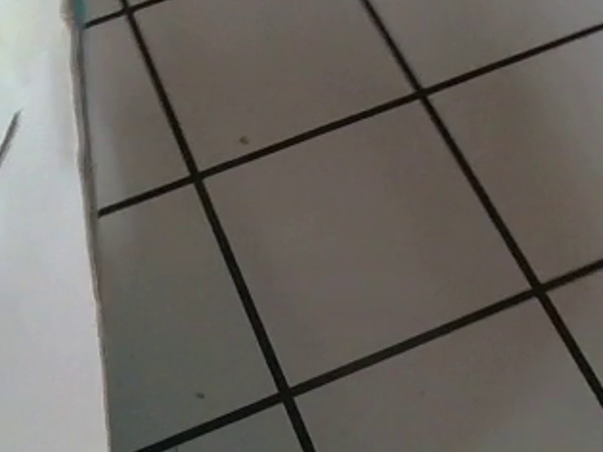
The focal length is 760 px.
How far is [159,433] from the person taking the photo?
25.8cm

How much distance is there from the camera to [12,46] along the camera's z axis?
182mm

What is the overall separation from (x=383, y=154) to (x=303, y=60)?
6.0 centimetres

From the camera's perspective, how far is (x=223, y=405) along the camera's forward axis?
0.262 m

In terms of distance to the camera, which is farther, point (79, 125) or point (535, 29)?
point (535, 29)

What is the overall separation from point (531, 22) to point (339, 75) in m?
0.088

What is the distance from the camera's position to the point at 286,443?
253mm

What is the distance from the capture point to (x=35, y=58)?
0.546 feet

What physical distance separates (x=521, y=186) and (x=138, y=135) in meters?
0.158

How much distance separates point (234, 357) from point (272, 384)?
18 millimetres

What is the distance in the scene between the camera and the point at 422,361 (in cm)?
26.4

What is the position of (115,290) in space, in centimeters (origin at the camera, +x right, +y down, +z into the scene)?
(-7.0, 2.5, 28.8)

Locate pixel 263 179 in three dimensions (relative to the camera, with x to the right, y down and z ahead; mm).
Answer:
(-15, -18, 309)

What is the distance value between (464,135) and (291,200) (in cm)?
7.5

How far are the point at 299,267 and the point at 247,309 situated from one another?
0.025 m

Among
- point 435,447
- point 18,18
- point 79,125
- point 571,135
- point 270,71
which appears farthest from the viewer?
point 270,71

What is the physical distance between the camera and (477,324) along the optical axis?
10.61 inches

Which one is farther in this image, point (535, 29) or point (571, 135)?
point (535, 29)

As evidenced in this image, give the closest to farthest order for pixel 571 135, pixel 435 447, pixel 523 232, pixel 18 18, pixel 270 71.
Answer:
pixel 18 18, pixel 435 447, pixel 523 232, pixel 571 135, pixel 270 71

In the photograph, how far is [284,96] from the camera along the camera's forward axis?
32.9 cm

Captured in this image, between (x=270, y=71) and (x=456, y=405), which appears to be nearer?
(x=456, y=405)

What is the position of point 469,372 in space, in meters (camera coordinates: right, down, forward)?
(0.059, 0.052, 0.260)

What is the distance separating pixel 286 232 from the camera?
0.295 m
